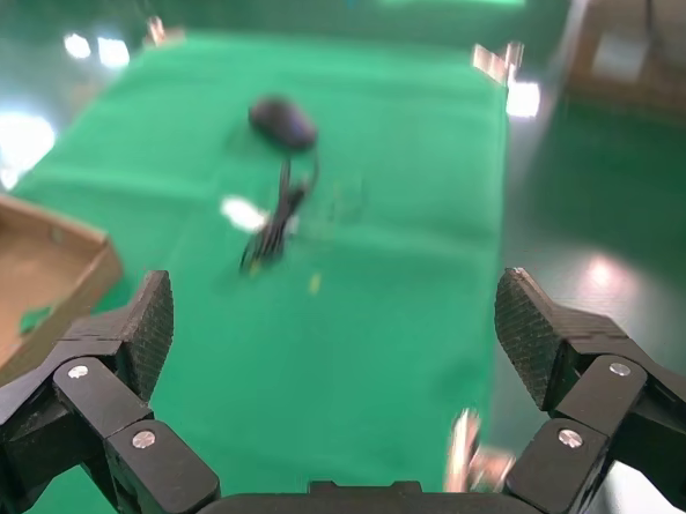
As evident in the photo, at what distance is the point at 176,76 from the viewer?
75.8 cm

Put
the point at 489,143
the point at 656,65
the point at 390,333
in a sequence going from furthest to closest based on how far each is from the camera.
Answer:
the point at 656,65 > the point at 489,143 > the point at 390,333

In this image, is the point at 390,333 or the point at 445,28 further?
the point at 445,28

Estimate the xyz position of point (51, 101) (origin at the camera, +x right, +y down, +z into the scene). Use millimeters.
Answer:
(-1347, -723, 2216)

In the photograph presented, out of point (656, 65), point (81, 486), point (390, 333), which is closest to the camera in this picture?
point (81, 486)

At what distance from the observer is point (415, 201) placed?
583mm

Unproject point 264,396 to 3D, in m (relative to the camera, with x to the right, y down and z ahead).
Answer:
(-0.069, 0.121, 0.431)

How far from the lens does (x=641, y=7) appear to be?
1697mm

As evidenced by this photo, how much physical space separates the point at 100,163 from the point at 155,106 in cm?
13.2

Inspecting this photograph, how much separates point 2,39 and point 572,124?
2.87m

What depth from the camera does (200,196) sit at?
1.926 feet

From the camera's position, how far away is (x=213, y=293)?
49.9 centimetres

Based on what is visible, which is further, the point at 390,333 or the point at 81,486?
the point at 390,333

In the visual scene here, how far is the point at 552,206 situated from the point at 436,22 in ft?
4.28

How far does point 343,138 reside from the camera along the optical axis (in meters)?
0.66

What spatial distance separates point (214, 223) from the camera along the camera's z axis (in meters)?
0.56

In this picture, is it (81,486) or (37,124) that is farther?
(37,124)

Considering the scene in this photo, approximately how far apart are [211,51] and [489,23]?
209.0cm

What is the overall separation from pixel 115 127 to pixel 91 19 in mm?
2587

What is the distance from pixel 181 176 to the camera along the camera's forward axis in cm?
61.2

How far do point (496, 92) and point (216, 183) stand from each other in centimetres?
41.1

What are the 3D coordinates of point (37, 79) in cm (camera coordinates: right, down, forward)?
(-149.5, -87.4, 233.9)

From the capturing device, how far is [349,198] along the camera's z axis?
586 millimetres
